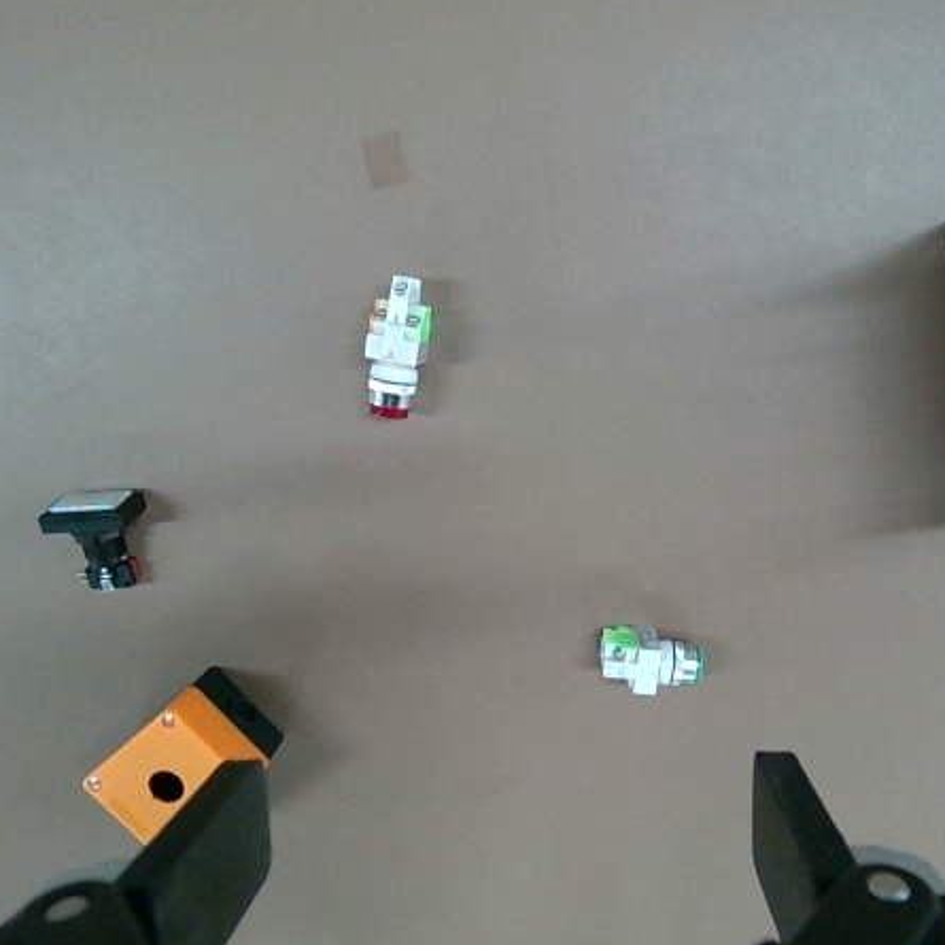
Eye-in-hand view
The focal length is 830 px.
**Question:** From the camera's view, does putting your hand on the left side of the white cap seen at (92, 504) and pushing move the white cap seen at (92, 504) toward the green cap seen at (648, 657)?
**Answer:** Yes.

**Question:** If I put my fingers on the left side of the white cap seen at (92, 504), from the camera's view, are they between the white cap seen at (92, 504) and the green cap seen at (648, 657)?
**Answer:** No.

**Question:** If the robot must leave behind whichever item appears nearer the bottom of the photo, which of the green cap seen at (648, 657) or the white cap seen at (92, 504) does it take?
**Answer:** The white cap.

